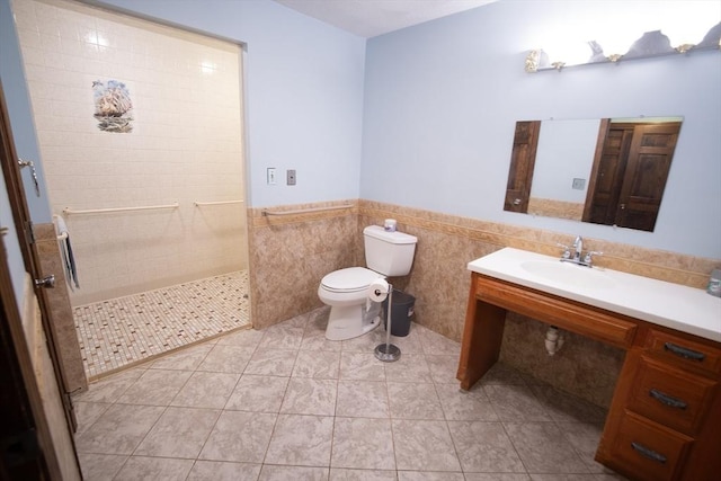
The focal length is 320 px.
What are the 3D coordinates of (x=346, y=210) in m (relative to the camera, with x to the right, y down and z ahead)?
(-0.13, -0.28, 2.93)

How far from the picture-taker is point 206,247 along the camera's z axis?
11.4ft

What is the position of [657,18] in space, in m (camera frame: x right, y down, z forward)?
(1.37, -1.02, 1.48)

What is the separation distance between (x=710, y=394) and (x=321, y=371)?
183 centimetres

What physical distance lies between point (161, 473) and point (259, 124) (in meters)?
2.01

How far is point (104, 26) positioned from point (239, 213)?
6.18ft

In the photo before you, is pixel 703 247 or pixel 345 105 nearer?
pixel 703 247

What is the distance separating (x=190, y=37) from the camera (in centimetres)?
281

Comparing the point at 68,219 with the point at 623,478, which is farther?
the point at 68,219

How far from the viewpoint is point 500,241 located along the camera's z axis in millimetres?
2129

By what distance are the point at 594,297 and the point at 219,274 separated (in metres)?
3.47

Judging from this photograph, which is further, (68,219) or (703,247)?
(68,219)

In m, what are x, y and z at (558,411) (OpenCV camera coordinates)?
(1.14, 0.99, 1.85)

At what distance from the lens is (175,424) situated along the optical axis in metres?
1.65

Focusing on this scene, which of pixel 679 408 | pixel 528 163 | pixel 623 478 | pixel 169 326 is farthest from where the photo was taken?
pixel 169 326

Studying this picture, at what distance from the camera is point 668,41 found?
4.77 feet

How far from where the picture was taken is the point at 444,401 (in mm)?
1890

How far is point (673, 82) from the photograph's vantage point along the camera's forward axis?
4.86 ft

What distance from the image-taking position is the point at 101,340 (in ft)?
7.64

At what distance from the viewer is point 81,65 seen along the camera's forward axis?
2.46 m

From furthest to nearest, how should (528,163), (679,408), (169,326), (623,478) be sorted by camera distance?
(169,326)
(528,163)
(623,478)
(679,408)

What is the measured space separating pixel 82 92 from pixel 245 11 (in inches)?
60.8

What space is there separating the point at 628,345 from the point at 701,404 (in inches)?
10.9
